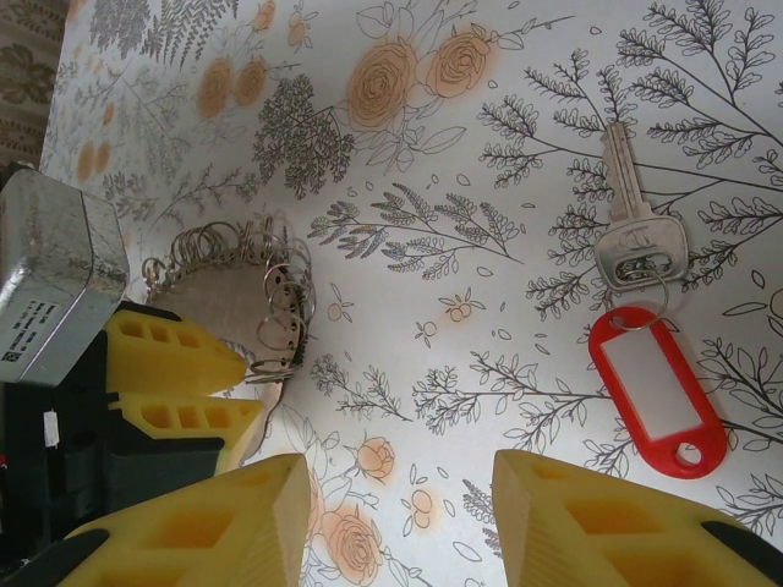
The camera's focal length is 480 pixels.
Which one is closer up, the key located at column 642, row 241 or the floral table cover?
the key

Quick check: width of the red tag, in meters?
0.022 m

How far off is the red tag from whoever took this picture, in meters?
0.127 m

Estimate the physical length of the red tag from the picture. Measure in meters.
0.049 m

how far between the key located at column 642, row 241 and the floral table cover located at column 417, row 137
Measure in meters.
0.099 m

